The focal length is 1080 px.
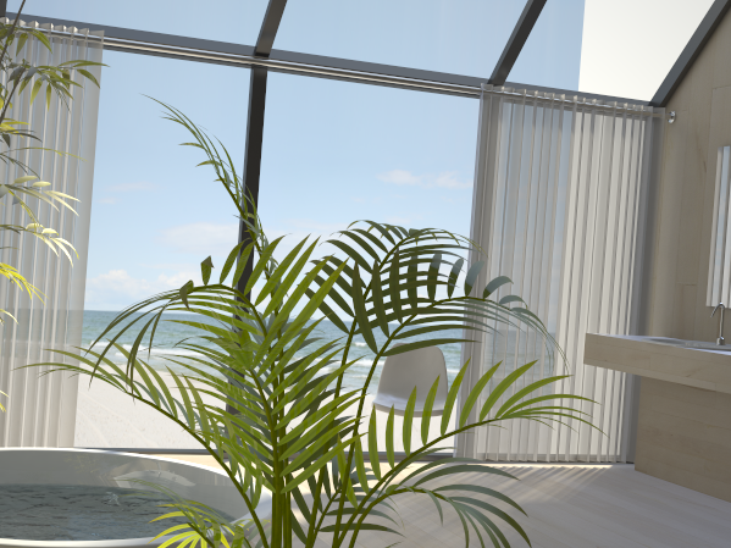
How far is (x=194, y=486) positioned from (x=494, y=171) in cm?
252

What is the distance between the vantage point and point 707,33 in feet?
20.2

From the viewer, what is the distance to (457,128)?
53.9 feet

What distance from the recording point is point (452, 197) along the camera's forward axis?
1645cm

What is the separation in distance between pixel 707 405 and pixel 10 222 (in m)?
3.69

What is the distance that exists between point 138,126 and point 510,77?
5.63 metres

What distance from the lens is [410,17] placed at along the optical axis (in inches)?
644

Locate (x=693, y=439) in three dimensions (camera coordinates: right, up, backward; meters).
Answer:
(1.74, -0.88, -5.91)

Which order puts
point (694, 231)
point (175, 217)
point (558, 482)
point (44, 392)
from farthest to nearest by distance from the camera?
point (175, 217) > point (694, 231) > point (558, 482) > point (44, 392)

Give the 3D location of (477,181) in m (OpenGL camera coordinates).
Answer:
(0.61, 0.51, -5.99)

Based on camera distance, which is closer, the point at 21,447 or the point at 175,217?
the point at 21,447

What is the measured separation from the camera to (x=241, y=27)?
15903mm

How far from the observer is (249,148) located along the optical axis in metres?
5.59

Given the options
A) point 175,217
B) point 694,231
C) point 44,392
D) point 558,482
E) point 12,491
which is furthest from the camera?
point 175,217

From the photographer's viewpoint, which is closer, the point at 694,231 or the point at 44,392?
the point at 44,392

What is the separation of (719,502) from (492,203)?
1930 millimetres

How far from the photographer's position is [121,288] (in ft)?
50.9

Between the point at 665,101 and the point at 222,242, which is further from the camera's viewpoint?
the point at 222,242

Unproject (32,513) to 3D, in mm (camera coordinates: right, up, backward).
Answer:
(-1280, -920, -4081)

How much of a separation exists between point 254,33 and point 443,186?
3.64 meters

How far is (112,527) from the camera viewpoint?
3977 mm

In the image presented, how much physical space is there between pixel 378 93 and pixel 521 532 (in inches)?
587

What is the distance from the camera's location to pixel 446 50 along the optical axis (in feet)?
53.8
